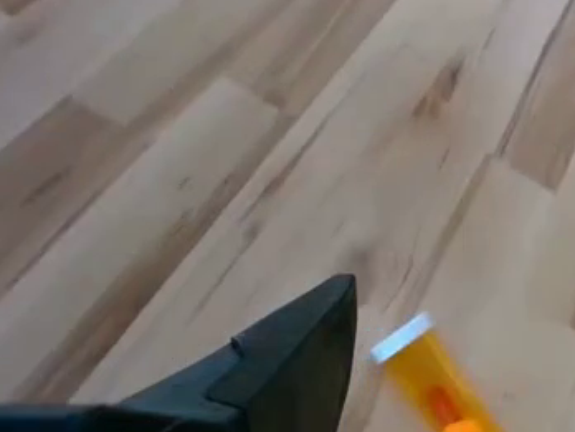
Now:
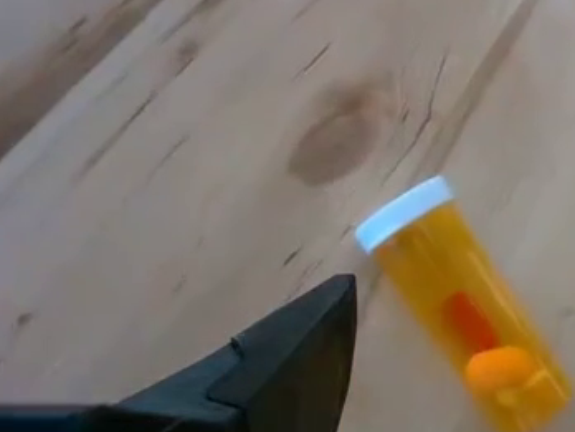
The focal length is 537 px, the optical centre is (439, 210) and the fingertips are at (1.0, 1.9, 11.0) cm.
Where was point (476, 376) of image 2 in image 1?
out of view
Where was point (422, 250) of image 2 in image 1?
[413, 362]
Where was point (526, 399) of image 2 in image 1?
out of view
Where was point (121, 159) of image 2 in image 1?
[216, 307]
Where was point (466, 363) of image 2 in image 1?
out of view
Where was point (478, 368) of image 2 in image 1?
out of view
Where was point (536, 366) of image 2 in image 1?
out of view
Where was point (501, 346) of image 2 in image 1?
[463, 419]
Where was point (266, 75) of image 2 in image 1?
[305, 243]
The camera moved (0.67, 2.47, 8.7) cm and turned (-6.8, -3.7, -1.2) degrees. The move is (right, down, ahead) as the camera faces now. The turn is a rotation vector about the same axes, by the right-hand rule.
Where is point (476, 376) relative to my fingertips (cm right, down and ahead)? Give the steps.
In image 1: out of view, so can't triangulate
Depth ≈ 13.7 cm
Right of the camera = (x − centre x) × depth / focal length = (476 − 439) × 13.7 / 537 = 0.9 cm
Down from the camera = (y − centre y) × depth / focal length = (376 − 210) × 13.7 / 537 = 4.2 cm
From the fingertips = (right, down, depth) − fingertips = (0.9, 4.2, 13.7) − (1.0, 1.9, 11.0) = (-0.1, 2.3, 2.7) cm
Between the fingers? no
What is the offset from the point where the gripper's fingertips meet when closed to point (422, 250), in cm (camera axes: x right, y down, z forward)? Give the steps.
In image 1: (413, 362)
Lens distortion: small
With the camera's turn undone = (413, 362) rotated by (6.8, 3.7, 1.2) degrees = (446, 295)
Parallax in y = 295 − 250 = 45 px
Pixels from centre = 295 − 210 = 85 px
Depth = (focal length × move down − pixels from centre × move ahead) / parallax = (537 × 2.47 − 85 × 8.7) / 45 = (1326.39 − 739.5) / 45 = 586.89 / 45 = 13.0 cm
Right of the camera = (x − centre x) × depth / focal length = (422 − 439) × 13.0 / 537 = -0.4 cm
Down from the camera = (y − centre y) × depth / focal length = (250 − 210) × 13.0 / 537 = 1.0 cm
From the fingertips = (right, down, depth) − fingertips = (-0.4, 1.0, 13.0) − (1.0, 1.9, 11.0) = (-1.4, -0.9, 2.0) cm
Between the fingers? no
